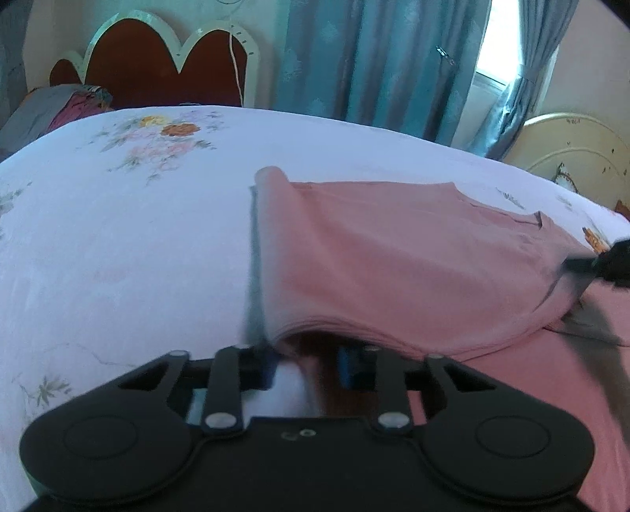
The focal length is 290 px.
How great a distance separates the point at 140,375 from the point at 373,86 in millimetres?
1338

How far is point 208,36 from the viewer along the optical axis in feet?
3.147

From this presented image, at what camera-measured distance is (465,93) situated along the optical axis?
0.974 m

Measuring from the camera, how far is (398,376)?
0.083 meters

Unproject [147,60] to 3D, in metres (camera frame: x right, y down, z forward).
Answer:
(-0.789, -1.018, 1.004)

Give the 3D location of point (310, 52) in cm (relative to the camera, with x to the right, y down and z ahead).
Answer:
(1.4, -89.4, 97.8)

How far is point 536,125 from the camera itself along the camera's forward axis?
1.036 metres

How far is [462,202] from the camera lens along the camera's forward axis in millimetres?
295

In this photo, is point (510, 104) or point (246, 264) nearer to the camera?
point (246, 264)

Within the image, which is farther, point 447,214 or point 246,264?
point 447,214

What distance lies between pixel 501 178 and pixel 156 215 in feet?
1.644

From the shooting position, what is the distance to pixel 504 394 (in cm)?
6.2

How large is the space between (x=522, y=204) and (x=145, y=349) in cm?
47.7

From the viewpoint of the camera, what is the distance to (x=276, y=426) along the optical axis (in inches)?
2.37

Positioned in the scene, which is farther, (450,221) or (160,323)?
(450,221)

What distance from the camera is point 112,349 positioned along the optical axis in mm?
113

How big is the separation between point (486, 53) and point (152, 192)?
1.497 metres

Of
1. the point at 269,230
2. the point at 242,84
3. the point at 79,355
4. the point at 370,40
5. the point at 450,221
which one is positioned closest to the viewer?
the point at 79,355

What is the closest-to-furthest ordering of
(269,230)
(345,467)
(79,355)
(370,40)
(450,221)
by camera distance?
1. (345,467)
2. (79,355)
3. (269,230)
4. (450,221)
5. (370,40)

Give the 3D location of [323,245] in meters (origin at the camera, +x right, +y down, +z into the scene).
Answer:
(0.011, -0.015, 0.199)

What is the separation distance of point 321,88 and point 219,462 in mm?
1310

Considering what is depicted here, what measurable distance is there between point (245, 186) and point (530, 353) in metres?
0.262

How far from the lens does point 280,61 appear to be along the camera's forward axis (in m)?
1.062
